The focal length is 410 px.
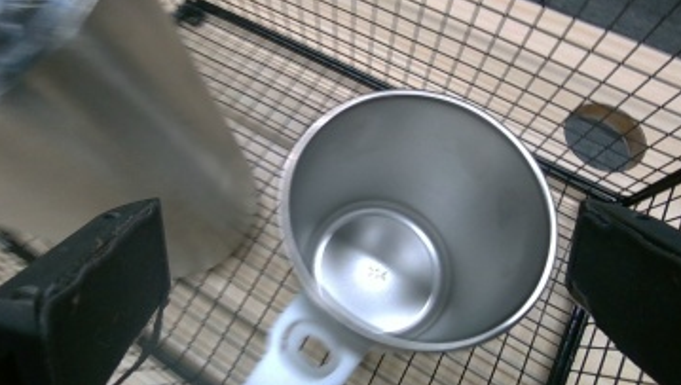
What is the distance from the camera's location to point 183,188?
144mm

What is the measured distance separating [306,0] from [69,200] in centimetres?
24.8

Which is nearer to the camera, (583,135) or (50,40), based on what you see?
(50,40)

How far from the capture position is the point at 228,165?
17.7 centimetres

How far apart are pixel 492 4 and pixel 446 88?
0.084 meters

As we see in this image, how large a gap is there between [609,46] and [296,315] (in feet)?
0.949

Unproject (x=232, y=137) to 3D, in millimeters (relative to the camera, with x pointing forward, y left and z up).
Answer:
(185, 49, 25)

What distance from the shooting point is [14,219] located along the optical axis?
0.351ft

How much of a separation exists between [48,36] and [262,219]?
0.170m

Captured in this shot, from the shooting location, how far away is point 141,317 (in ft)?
0.247

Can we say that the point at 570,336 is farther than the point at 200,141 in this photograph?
Yes

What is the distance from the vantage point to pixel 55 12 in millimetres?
75

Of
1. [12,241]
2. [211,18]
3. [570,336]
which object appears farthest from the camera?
[211,18]

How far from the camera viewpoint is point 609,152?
0.836 ft

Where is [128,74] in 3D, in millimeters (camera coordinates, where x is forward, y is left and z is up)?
(96, 51, 28)

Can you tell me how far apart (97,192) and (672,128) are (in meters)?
0.315

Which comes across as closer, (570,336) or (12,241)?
(570,336)

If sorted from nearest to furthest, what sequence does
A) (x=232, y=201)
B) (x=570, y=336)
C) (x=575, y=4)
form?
(x=232, y=201) < (x=570, y=336) < (x=575, y=4)

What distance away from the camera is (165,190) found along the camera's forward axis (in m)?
0.135

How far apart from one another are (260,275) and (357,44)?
17.0cm

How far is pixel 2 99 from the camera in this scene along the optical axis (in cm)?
7.3

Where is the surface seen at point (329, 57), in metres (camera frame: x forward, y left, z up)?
(0.277, 0.008, 0.091)

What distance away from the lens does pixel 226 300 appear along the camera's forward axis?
0.224 m
